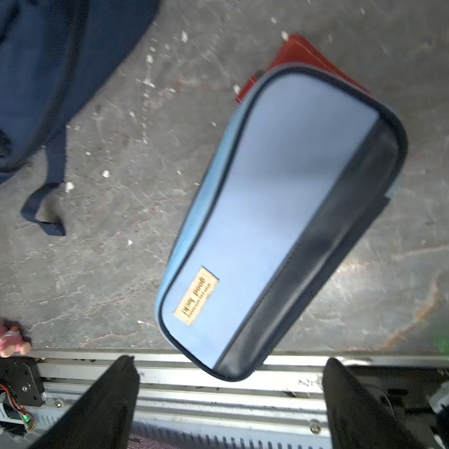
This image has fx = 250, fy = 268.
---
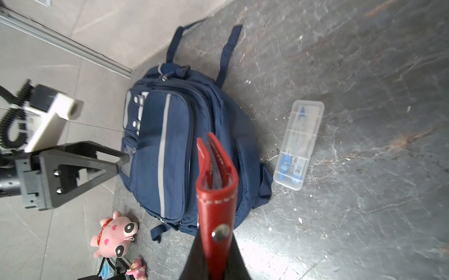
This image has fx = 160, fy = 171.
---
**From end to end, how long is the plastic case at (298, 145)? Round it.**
Looks like 13 centimetres.

